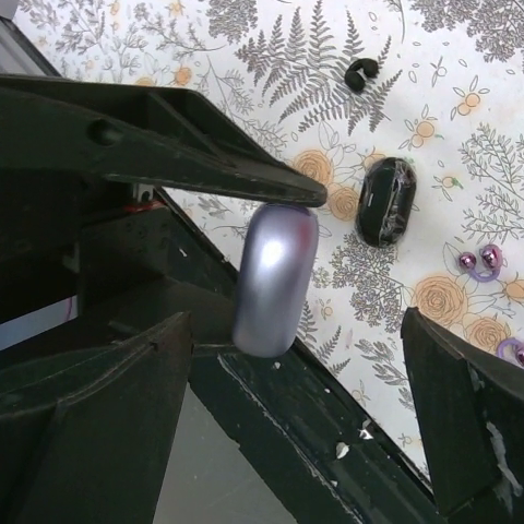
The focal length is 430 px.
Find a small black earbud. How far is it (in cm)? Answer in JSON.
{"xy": [368, 66], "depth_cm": 32.5}
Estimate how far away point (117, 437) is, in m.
0.088
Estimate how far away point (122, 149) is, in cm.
13.5
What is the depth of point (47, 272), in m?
0.180
